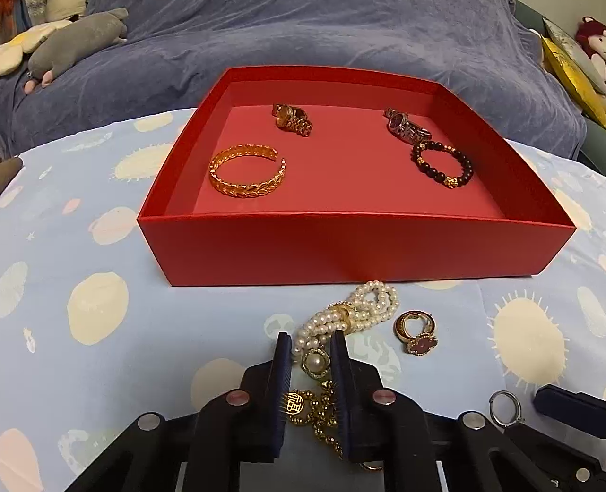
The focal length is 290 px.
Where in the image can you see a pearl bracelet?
[359, 307]

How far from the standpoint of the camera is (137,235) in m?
0.167

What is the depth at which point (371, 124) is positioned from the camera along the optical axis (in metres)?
0.279

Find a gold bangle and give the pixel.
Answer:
(247, 171)

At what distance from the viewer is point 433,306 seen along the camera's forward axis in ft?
0.471

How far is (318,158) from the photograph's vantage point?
22.8 cm

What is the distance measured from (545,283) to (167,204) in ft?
0.816

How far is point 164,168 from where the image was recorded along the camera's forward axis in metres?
0.133

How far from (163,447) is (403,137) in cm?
28.8

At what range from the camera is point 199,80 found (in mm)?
612

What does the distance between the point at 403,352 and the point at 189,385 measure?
0.327ft

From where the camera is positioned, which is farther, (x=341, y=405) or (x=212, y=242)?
(x=212, y=242)

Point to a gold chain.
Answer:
[311,413]

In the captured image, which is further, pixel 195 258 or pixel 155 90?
pixel 155 90

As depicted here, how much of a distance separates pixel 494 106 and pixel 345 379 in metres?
0.926

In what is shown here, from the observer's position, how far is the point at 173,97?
62.9 cm

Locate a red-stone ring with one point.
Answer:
[417,332]

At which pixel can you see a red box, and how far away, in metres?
(359,245), 0.127 metres

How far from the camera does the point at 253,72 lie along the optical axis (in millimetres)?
268

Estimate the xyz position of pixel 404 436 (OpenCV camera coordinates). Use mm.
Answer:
(24, 45, 56)

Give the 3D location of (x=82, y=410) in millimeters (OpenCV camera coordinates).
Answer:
(-108, 75, 94)

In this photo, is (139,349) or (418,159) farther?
(418,159)

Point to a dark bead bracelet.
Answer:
(442, 165)
